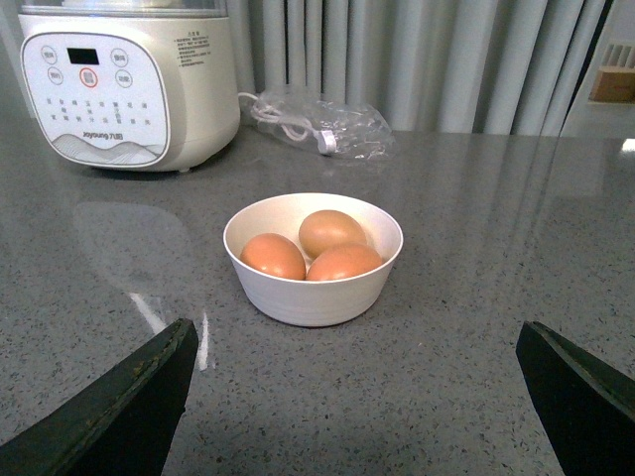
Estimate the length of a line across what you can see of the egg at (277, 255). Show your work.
True span: about 4.2 cm
Opposite edges: (245, 245), (305, 264)
Span in the image = sqrt((305 - 245)^2 + (264 - 245)^2) = 63 px
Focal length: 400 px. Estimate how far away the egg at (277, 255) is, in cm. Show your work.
Depth = focal length * true span / span in the image = 400 * 4.2 / 63 = 26.7 cm
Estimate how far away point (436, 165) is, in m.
0.54
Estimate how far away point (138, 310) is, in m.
0.27
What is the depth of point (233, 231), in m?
0.27
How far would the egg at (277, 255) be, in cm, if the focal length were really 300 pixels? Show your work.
Depth = focal length * true span / span in the image = 300 * 4.2 / 63 = 20.0 cm
